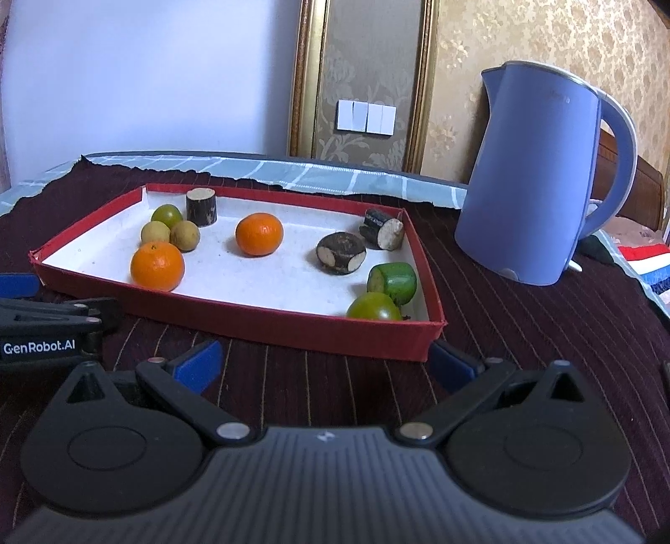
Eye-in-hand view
distance from camera to pixel (445, 378)? Tell me briefly.
Answer: Pixel (445, 378) has a depth from the camera of 4.2 inches.
distance from camera to pixel (249, 121)? Tell me briefly.
Answer: Pixel (249, 121) has a depth from the camera of 35.1 inches.
distance from camera to pixel (79, 206)? Tell me briefly.
Answer: Pixel (79, 206) has a depth from the camera of 14.2 inches.
distance from camera to pixel (415, 506)? Tell me briefly.
Answer: Pixel (415, 506) has a depth from the camera of 1.4 inches.
